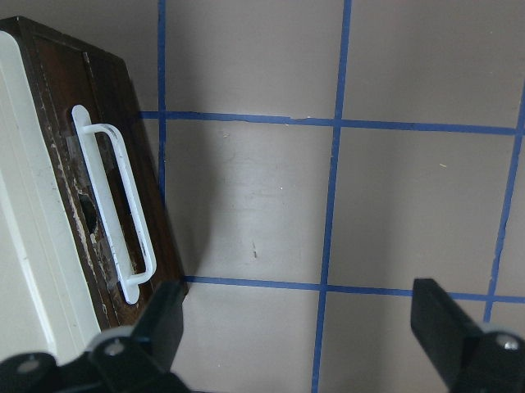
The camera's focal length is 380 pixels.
Query: Width of the handle seen at column 86, row 130 please. Spell it out.
Result: thirty-eight millimetres
Query: Can you tell how far the handle seen at column 86, row 130 is from the camera? Spell it out.
Result: three hundred sixty-two millimetres
Query: How far does the handle seen at column 86, row 130 extend at its longest? Spell it out.
Result: one hundred sixty-four millimetres
